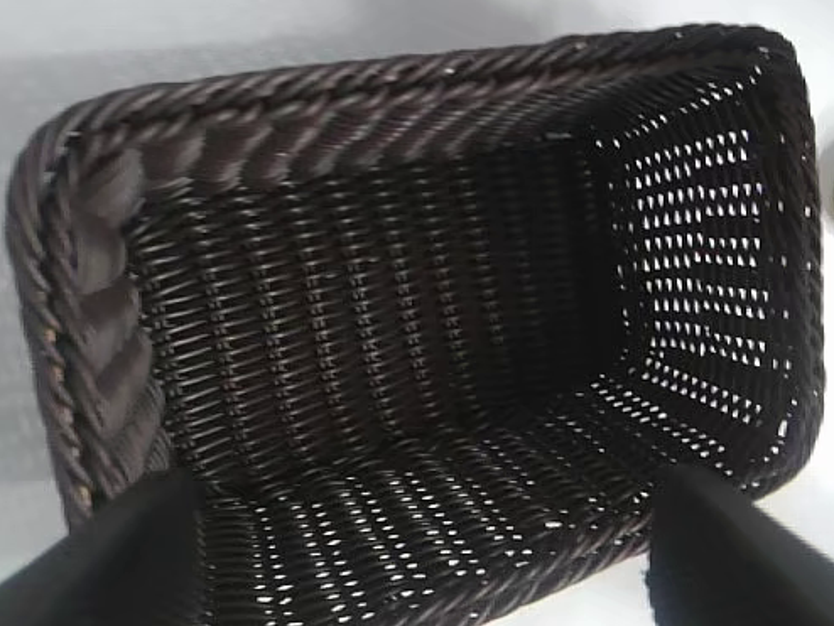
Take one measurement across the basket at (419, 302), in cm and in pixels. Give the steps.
Actual size: about 18.8 cm
Opposite edges: (386, 59), (493, 616)
Apparent size = sqrt((493 - 386)^2 + (616 - 59)^2) = 567 px
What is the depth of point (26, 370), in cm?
31.8
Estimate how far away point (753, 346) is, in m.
0.371
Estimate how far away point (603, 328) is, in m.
0.423
